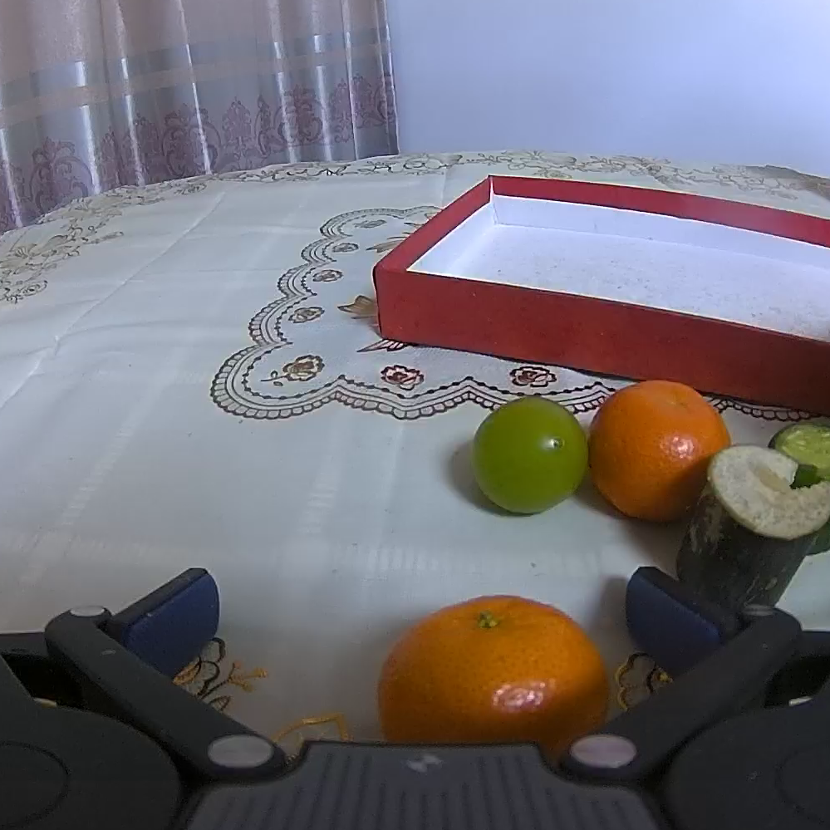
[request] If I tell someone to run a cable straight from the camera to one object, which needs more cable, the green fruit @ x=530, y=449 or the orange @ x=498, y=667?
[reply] the green fruit
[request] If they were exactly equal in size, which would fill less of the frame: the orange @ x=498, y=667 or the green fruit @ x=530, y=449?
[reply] the green fruit
